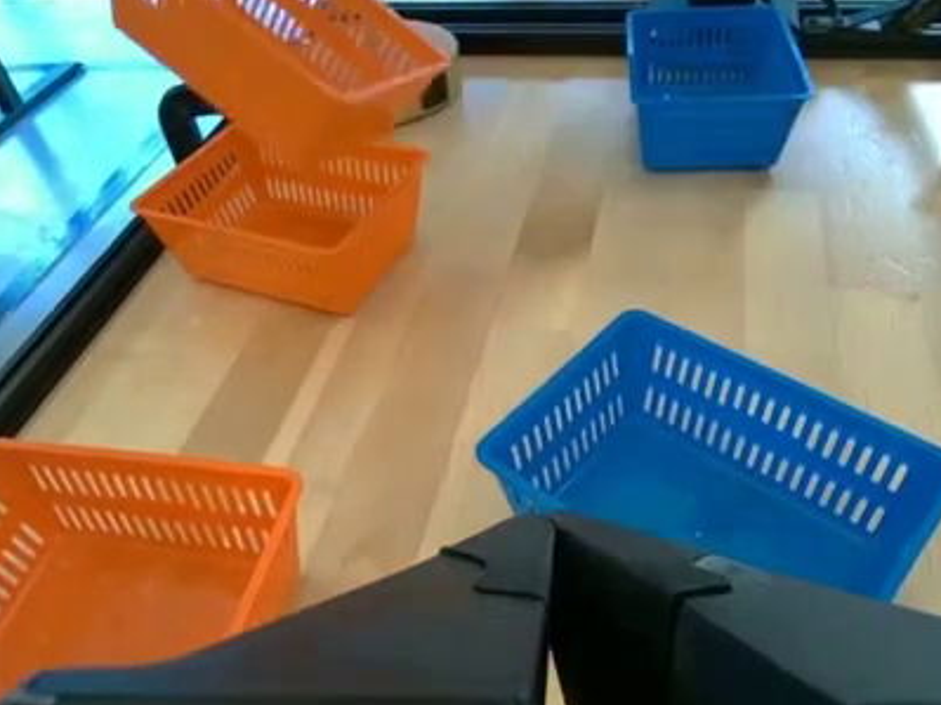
### Along the viewing direction, how far away is the orange basket at <88, 557>, in mm?
around 358 millimeters

### Which way to the orange basket at <88, 557> from the tool tip, left or right?
left

